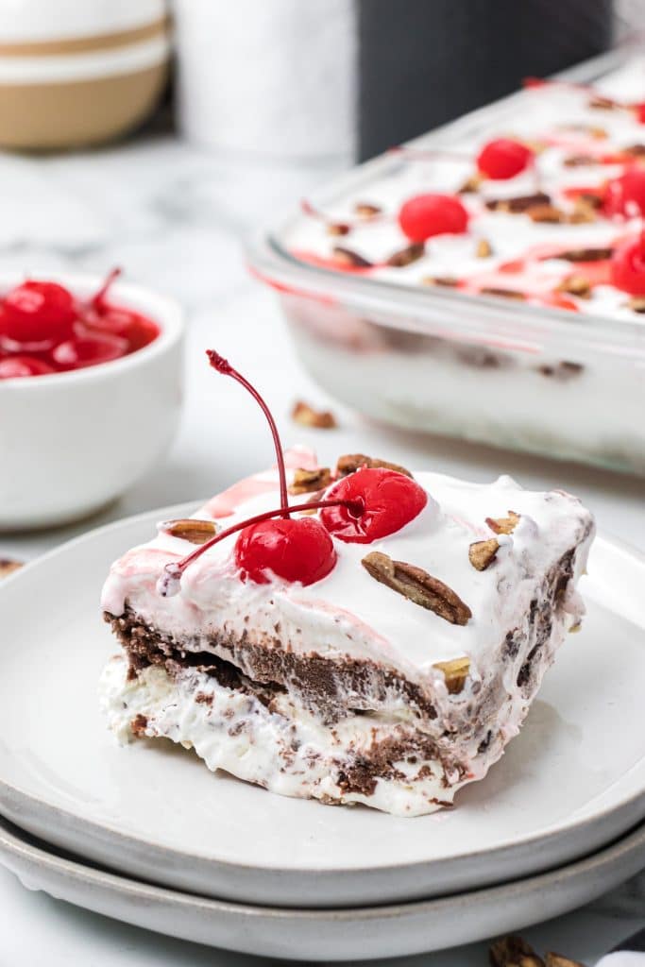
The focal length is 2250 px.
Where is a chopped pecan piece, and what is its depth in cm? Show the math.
Position in the image: (417, 587)
Opposite edges: (364, 557), (471, 617)
Size in the image = √((471 − 364)² + (617 − 557)²) = 123 px
Real size ≈ 2.4 cm
Depth = focal length × real size / size in the image = 2250 × 2.4 / 123 = 43.9 cm
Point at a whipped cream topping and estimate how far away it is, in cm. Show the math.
Position in the image: (357, 593)
Opposite edges: (102, 601), (585, 562)
Size in the image = √((585 − 102)² + (601 − 562)²) = 485 px
Real size ≈ 9.7 cm
Depth = focal length × real size / size in the image = 2250 × 9.7 / 485 = 45.0 cm
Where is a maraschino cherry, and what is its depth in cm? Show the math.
Position in the image: (487, 158)
Opposite edges: (392, 149), (534, 160)
Size in the image = √((534 − 392)² + (160 − 149)²) = 142 px
Real size ≈ 4.4 cm
Depth = focal length × real size / size in the image = 2250 × 4.4 / 142 = 69.7 cm
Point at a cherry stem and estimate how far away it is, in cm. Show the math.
Position in the image: (260, 518)
Opposite edges: (163, 568), (361, 497)
Size in the image = √((361 − 163)² + (568 − 497)²) = 210 px
Real size ≈ 4.2 cm
Depth = focal length × real size / size in the image = 2250 × 4.2 / 210 = 45.0 cm
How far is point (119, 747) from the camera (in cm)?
46.5
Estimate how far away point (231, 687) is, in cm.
46.0
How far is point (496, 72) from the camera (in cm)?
83.5
